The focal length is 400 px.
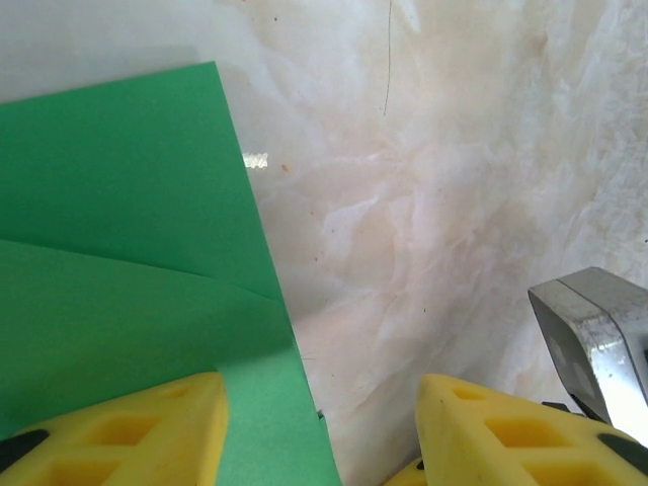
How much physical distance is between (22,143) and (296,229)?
0.057 metres

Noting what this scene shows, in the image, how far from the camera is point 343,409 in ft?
0.414

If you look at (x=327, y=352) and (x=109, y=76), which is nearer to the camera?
(x=109, y=76)

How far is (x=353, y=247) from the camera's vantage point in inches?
4.49

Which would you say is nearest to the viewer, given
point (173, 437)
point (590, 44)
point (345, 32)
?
point (173, 437)

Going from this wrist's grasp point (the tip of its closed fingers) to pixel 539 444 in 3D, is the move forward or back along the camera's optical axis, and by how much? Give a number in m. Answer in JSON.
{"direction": "back", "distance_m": 0.025}

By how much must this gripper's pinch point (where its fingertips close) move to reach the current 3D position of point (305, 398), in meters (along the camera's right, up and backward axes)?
(-0.004, -0.009, -0.019)

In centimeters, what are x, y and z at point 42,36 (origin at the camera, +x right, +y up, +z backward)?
(-4.2, 3.2, -6.1)

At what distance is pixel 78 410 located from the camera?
0.233ft

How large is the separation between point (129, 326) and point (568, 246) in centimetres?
23.5

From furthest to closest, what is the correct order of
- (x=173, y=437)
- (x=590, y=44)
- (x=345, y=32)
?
1. (x=590, y=44)
2. (x=345, y=32)
3. (x=173, y=437)

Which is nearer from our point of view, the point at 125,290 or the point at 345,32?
the point at 125,290

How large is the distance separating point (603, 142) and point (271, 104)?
0.746 feet

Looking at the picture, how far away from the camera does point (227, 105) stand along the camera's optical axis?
0.268 ft

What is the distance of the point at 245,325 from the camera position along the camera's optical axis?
0.307 ft

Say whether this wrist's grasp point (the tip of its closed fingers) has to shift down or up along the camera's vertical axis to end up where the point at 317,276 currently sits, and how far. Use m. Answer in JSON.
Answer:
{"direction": "up", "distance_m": 0.026}

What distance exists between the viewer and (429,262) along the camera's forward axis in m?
0.140

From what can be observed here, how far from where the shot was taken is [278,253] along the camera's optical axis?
98 mm

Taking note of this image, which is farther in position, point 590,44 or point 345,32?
point 590,44

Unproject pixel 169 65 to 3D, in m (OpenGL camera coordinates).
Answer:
(-0.027, 0.033, -0.073)

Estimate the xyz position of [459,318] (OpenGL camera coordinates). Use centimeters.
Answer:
(5.7, -2.9, -16.1)

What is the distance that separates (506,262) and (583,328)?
0.085m

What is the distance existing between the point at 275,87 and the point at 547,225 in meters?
0.171

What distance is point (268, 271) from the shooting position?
9.7cm

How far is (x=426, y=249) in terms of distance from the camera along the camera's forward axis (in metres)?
0.137

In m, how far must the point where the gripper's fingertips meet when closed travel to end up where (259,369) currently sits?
0.017

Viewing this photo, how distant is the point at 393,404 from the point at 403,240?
0.200ft
